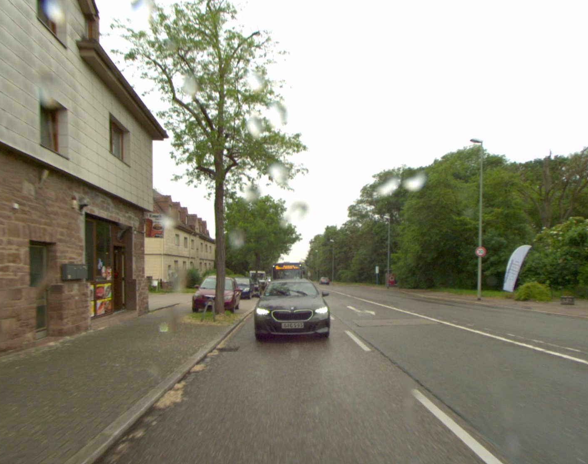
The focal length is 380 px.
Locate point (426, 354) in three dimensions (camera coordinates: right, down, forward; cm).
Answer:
(270, 252, 749)

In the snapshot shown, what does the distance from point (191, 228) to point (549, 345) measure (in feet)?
129

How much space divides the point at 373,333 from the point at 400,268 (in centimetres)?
4529

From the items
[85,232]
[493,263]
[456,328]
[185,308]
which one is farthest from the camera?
[493,263]

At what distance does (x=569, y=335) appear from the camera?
9.66 m

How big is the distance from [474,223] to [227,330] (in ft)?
94.1

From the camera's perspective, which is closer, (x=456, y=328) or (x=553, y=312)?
(x=456, y=328)

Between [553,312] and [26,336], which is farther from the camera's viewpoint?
[553,312]

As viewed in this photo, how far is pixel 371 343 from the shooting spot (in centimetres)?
897

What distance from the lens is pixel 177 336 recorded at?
9.56m

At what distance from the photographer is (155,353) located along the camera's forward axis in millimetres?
7486

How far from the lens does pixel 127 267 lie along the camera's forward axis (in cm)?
1243

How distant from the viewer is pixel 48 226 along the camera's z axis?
794 centimetres

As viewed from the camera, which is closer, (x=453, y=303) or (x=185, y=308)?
(x=185, y=308)

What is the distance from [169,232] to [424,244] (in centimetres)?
2382

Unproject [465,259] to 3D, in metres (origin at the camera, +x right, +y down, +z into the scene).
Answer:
(16.13, 2.73, 35.85)

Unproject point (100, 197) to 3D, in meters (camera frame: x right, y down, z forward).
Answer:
(-5.23, -0.86, 10.34)

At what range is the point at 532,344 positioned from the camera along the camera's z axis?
8233 millimetres

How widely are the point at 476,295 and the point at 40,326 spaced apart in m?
28.9

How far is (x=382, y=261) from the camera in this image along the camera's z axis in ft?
226

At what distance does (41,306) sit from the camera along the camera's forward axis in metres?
7.81

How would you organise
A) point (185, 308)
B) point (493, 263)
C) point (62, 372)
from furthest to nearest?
1. point (493, 263)
2. point (185, 308)
3. point (62, 372)

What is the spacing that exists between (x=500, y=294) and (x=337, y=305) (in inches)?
537
